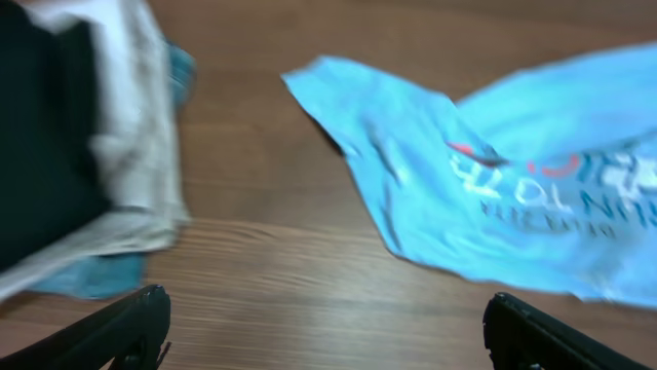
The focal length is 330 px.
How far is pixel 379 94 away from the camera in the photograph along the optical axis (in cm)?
43.7

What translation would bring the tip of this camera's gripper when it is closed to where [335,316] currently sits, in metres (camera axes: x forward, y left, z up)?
(0.227, -0.006, -0.092)

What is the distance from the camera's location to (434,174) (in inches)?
15.53

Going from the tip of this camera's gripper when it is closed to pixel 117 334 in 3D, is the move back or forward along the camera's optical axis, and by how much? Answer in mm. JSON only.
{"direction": "back", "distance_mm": 23}

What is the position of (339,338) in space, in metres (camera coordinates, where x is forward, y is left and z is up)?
(0.315, -0.009, -0.145)

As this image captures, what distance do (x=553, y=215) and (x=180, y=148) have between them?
44.0cm

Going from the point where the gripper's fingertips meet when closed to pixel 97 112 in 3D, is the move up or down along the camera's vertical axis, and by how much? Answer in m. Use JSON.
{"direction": "up", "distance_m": 0.095}

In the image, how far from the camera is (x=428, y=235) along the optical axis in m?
0.36

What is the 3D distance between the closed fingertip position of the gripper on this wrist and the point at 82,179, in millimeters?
213

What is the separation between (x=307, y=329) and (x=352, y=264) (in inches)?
3.00

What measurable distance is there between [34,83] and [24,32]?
0.206ft

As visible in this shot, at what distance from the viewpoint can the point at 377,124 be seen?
41.7 cm

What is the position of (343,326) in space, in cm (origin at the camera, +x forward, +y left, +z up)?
(31.9, -1.3, -13.5)

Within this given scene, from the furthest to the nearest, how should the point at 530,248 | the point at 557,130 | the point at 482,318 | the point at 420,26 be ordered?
1. the point at 420,26
2. the point at 557,130
3. the point at 530,248
4. the point at 482,318

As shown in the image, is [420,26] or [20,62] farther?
[420,26]

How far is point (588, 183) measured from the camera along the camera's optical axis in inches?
15.94

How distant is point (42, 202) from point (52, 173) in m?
0.02

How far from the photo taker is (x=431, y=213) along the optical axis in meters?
0.37

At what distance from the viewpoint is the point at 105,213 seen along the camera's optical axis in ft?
0.78

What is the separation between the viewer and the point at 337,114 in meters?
0.42

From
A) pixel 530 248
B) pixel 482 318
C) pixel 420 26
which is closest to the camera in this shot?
pixel 482 318

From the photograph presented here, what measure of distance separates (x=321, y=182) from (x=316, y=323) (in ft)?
0.49

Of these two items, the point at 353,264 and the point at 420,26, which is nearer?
the point at 353,264

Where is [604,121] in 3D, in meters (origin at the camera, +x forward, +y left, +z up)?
(0.447, -0.372, 0.086)

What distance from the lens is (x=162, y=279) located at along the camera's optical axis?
1.065 feet

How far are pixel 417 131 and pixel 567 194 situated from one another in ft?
0.64

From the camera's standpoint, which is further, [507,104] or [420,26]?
[420,26]
